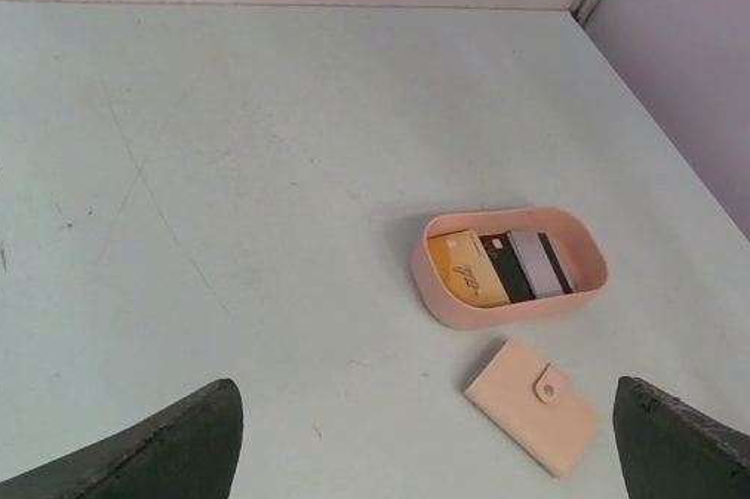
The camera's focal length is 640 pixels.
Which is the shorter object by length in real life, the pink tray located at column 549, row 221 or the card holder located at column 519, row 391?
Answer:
card holder
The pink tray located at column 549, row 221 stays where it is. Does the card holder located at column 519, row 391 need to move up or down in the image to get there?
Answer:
up
